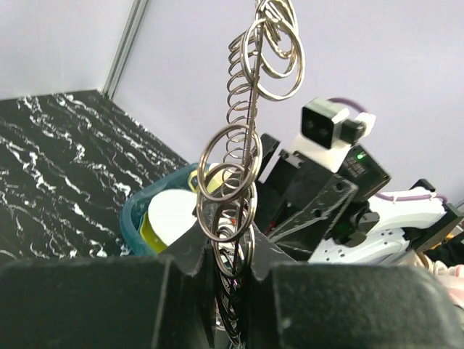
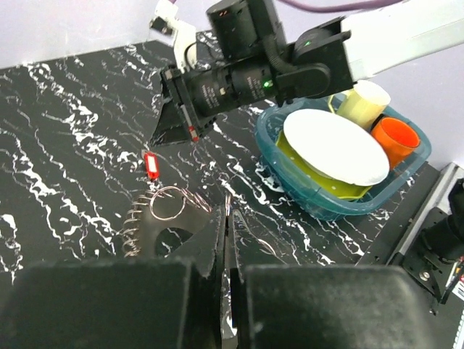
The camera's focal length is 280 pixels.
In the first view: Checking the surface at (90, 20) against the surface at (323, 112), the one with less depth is the surface at (323, 112).
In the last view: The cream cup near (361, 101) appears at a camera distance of 57.3 centimeters.
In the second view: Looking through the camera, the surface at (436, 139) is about 70.2 centimeters away.
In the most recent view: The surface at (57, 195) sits 40.5 centimeters from the camera.
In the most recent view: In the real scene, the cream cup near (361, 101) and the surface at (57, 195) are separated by 57.3 centimeters, point to point.
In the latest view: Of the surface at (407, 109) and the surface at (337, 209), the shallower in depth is the surface at (337, 209).
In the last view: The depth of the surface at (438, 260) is 47.9 centimeters.
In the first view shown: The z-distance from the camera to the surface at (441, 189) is 73.0 centimeters.
